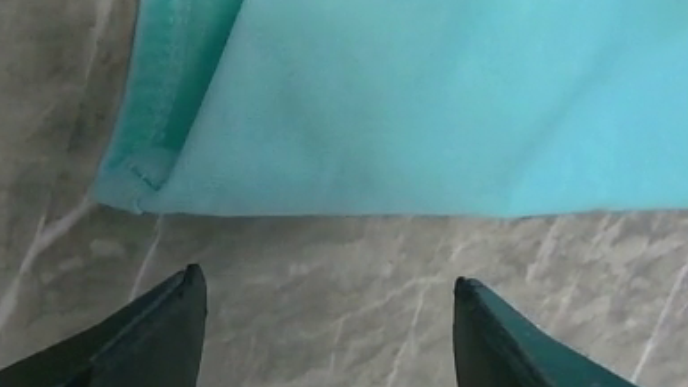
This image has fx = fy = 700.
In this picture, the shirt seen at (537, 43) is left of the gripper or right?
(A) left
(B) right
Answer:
B
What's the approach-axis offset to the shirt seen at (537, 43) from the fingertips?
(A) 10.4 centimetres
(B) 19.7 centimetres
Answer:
A
